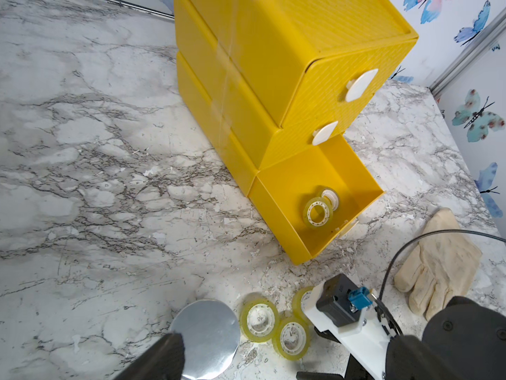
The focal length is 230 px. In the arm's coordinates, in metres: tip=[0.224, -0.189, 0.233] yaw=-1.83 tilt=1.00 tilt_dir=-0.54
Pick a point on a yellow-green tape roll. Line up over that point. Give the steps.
Yellow-green tape roll: pixel (258, 319)
Going straight down, the gripper lands at: (229, 342)
Error right in the image ≈ 0.050 m
Error up in the image ≈ 0.025 m
Image right, in the arm's axes = (cos(yaw), sin(yaw)) = (cos(-1.83), sin(-1.83)) = (-0.256, -0.967)
Image up, in the arm's axes = (-sin(yaw), cos(yaw)) = (0.967, -0.256)
Move = error right · image right + error up · image up = 0.050 · (-0.256, -0.967) + 0.025 · (0.967, -0.256) = (0.011, -0.055) m
Goal = tip + move = (0.224, -0.189) + (0.011, -0.055) = (0.235, -0.244) m
Distance to move = √(0.011² + (-0.055)²) = 0.056 m
Lined up to begin with (within 0.02 m)? 0.056 ≥ 0.02, so no
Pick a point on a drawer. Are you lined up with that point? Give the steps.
Drawer: pixel (321, 42)
Going straight down, the gripper lands at: (229, 342)
Error right in the image ≈ 0.026 m
Error up in the image ≈ 0.201 m
Image right, in the arm's axes = (cos(yaw), sin(yaw)) = (cos(-1.83), sin(-1.83)) = (-0.256, -0.967)
Image up, in the arm's axes = (-sin(yaw), cos(yaw)) = (0.967, -0.256)
Move = error right · image right + error up · image up = 0.026 · (-0.256, -0.967) + 0.201 · (0.967, -0.256) = (0.188, -0.077) m
Goal = tip + move = (0.224, -0.189) + (0.188, -0.077) = (0.412, -0.266) m
Distance to move = √(0.188² + (-0.077)²) = 0.203 m
Lined up (within 0.02 m)? 0.203 ≥ 0.02, so no
